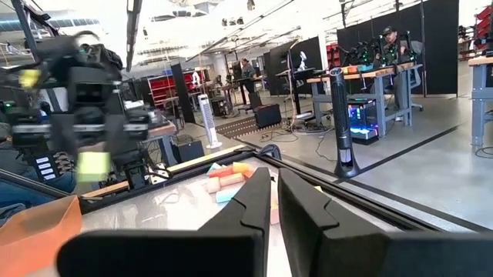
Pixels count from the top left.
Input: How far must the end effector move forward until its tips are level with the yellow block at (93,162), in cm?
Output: Around 19.7 cm to go.
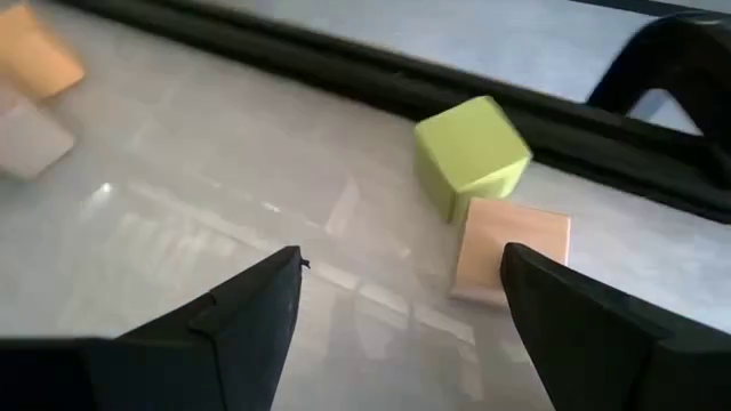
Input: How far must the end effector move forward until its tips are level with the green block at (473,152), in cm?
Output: Around 2.3 cm to go.
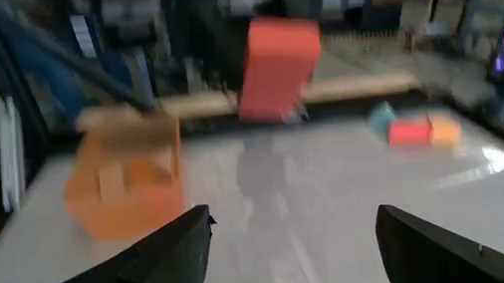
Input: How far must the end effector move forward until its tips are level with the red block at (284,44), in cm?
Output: Around 4.2 cm to go.
